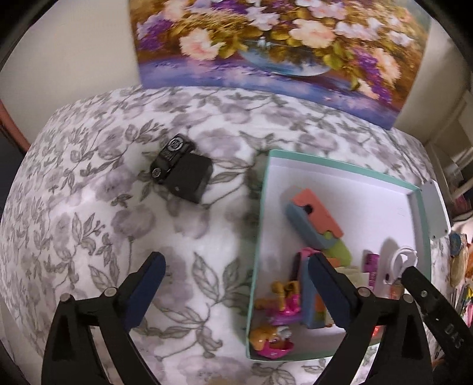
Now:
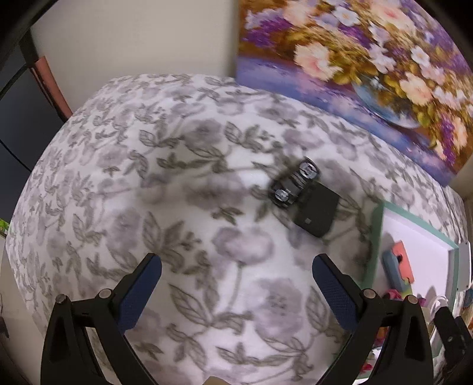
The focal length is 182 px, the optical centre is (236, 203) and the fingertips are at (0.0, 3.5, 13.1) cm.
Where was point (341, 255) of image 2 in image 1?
[227, 216]
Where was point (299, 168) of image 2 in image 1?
[168, 145]
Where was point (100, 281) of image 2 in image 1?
[53, 275]
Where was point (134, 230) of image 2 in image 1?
[67, 229]
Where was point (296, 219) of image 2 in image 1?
[168, 190]
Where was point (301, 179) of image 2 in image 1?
[168, 154]
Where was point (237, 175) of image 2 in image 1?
[128, 167]
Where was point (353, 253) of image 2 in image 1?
[242, 212]
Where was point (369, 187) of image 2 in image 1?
[258, 142]
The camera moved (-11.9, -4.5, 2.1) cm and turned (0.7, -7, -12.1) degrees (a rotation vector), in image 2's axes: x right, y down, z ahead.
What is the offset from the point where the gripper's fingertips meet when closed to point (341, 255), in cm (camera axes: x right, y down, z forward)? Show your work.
In image 1: (227, 216)
Lens distortion: too large to triangulate
Depth ≈ 18.9 cm
Right of the camera ≈ 12.9 cm
Down from the camera ≈ 6.4 cm
Offset = (right, down, depth) - fingertips = (12.9, 6.4, 18.9) - (0.0, 3.5, 13.1) = (12.9, 2.9, 5.8) cm
Between the fingers? no
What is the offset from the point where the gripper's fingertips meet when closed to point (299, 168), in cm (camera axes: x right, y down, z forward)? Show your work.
In image 1: (168, 145)
Lens distortion: too large to triangulate
Depth ≈ 20.2 cm
Right of the camera ≈ 7.5 cm
Down from the camera ≈ -4.1 cm
Offset = (right, down, depth) - fingertips = (7.5, -4.1, 20.2) - (0.0, 3.5, 13.1) = (7.5, -7.6, 7.1) cm
Between the fingers? no
